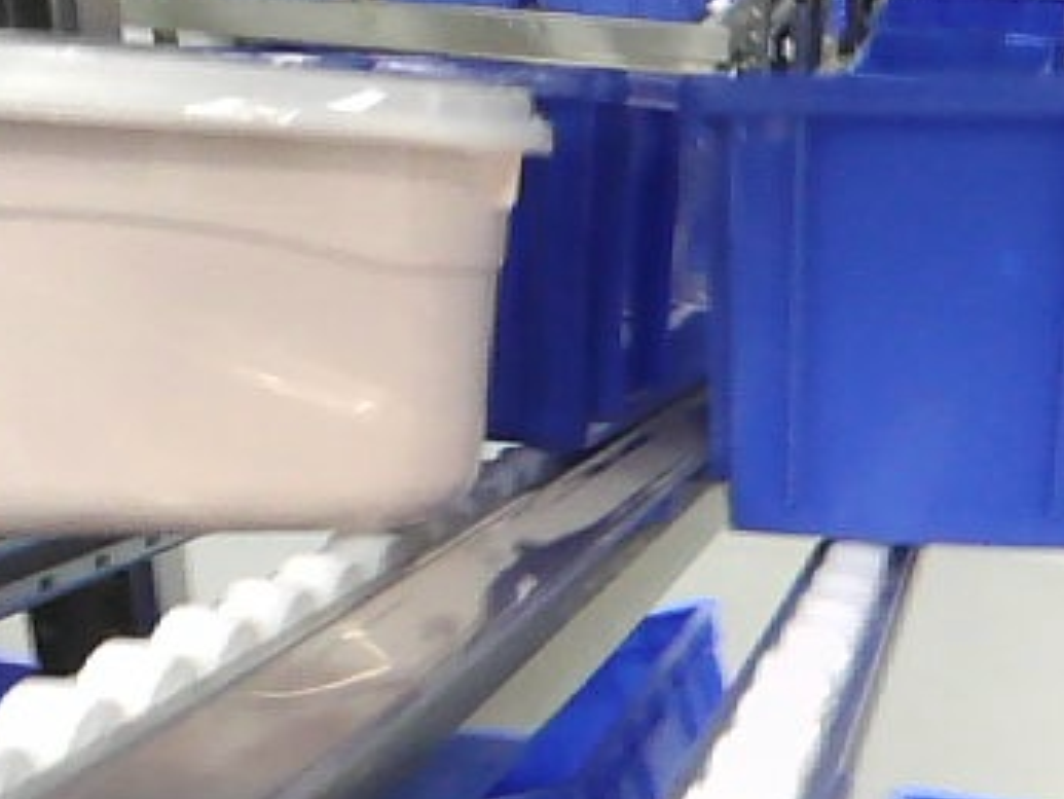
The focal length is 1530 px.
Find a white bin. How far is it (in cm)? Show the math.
Position in the image: (41, 285)
Opposite edges: (129, 50), (129, 525)
Size in the image = 525 - 50 = 475 px
Real size ~ 14.7 cm
Distance = focal length * real size / size in the image = 1530 * 14.7 / 475 = 47.3 cm
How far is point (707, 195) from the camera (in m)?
0.56
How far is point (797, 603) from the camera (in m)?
0.52
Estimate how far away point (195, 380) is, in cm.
48.8
